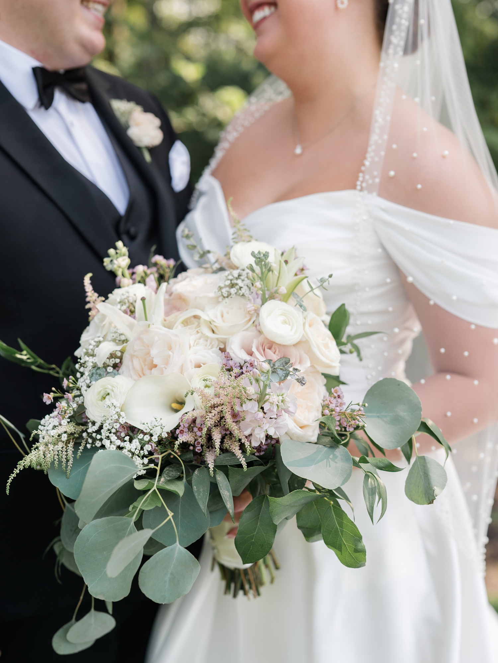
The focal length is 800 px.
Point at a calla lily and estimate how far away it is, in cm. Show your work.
Position in the image: (158, 400)
Endpoints: (122, 409), (190, 394)
Apparent size = √((190 - 122)² + (409 - 394)²) = 70 px
True size ≈ 8.5 cm
Distance from the camera = focal length × true size / apparent size = 800 × 8.5 / 70 = 97.1 cm
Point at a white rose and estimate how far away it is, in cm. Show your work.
Position in the image: (306, 407)
Endpoints: (300, 441), (314, 368)
Apparent size = √((314 - 300)² + (441 - 368)²) = 74 px
True size ≈ 9.3 cm
Distance from the camera = focal length × true size / apparent size = 800 × 9.3 / 74 = 100.5 cm
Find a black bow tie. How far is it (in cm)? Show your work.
Position in the image: (62, 81)
Endpoints: (36, 83), (87, 85)
Apparent size = √((87 - 36)² + (85 - 83)²) = 51 px
True size ≈ 9.1 cm
Distance from the camera = focal length × true size / apparent size = 800 × 9.1 / 51 = 142.7 cm
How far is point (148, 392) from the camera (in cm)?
96.4
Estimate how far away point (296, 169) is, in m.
1.415
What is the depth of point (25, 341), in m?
1.255
